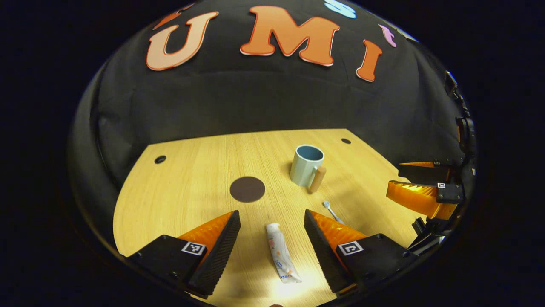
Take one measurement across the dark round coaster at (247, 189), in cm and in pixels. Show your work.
Real size ≈ 9.0 cm
Edge pixels: (230, 189), (265, 189)
Size in pixels = 265 - 230 = 35 px
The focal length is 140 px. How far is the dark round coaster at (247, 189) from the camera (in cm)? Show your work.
Depth = focal length · real size / size in pixels = 140 · 9.0 / 35 = 36.0 cm
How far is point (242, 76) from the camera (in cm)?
41.0
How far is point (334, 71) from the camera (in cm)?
44.3
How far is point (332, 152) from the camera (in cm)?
49.9
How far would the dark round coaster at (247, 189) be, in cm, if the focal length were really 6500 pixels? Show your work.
Depth = focal length · real size / size in pixels = 6500 · 9.0 / 35 = 1671.4 cm
